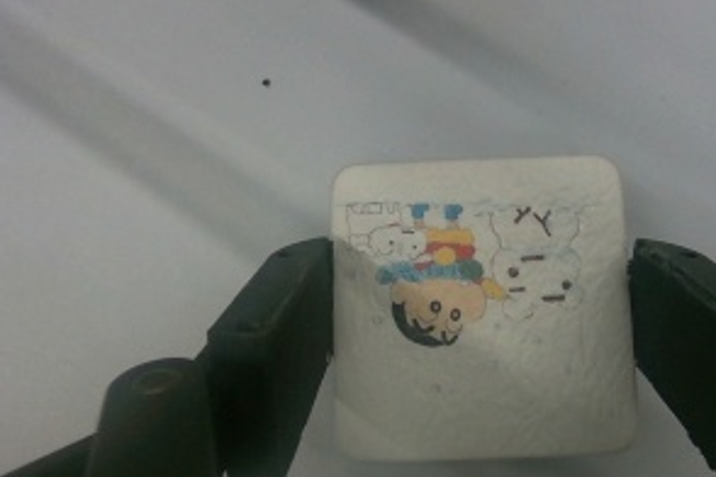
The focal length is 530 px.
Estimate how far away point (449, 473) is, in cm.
11.7
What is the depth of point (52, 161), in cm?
13.3
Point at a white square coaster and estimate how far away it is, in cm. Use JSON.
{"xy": [485, 361], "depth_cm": 8.5}
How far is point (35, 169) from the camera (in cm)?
13.3
